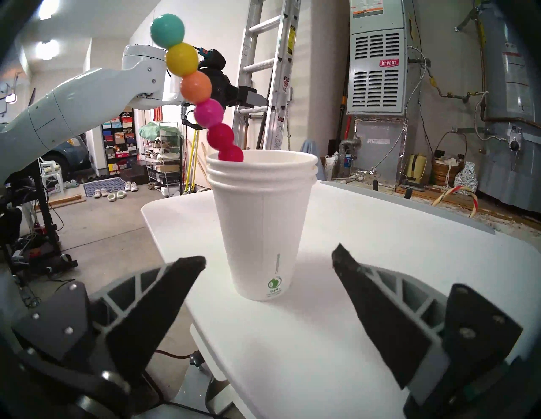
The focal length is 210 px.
The range offset of point <422, 194> beyond the marker at <194, 86> is 1.02 meters.
Of point <423, 82> and point <363, 72>, the one nearer the lens is point <363, 72>.
The Euclidean distance from point <90, 227> to the marker at <194, 86> measures 2.71 meters.
The camera depth at point <289, 120> is 1.57 meters.
Checking point <114, 49> against point <90, 227>, the farther from the camera turns out to be point <114, 49>.
